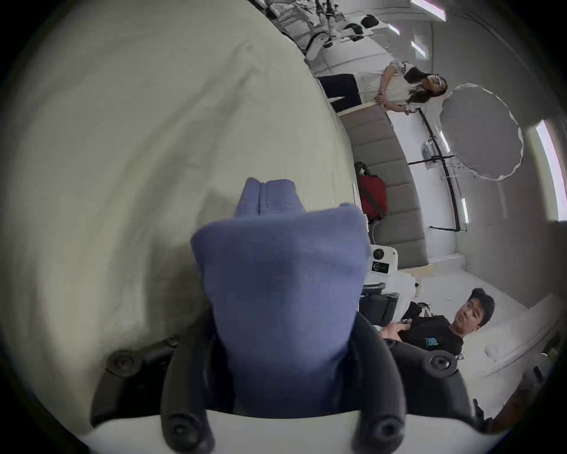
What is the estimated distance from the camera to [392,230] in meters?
0.817

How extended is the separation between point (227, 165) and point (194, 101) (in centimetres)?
5.2

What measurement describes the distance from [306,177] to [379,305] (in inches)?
7.24

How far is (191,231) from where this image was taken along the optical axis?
0.249 ft

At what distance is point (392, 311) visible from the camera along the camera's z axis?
14.5 cm

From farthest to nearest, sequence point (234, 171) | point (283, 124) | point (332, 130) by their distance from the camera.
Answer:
point (332, 130) > point (283, 124) > point (234, 171)

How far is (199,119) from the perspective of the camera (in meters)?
0.083

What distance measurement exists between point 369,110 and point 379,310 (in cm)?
131.3

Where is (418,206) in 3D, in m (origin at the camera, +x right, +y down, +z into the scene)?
(0.770, -0.118, 0.754)

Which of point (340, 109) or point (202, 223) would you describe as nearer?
point (202, 223)

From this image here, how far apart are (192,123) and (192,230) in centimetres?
6.5

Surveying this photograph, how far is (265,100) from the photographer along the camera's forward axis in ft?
0.525

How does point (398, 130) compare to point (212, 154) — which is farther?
point (398, 130)

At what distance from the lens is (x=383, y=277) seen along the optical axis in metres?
0.192

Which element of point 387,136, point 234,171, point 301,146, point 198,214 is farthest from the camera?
point 387,136

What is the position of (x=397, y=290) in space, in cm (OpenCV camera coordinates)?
(15.9, 8.9, 19.1)

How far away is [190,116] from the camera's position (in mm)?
77

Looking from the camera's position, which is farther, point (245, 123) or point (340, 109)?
point (340, 109)

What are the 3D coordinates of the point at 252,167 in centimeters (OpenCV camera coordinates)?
(-2.5, -4.7, 12.4)

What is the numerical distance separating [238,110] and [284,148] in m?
0.074

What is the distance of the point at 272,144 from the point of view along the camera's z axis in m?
0.156

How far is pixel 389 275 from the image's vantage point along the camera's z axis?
0.615 ft

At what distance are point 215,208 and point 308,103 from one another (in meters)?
0.401
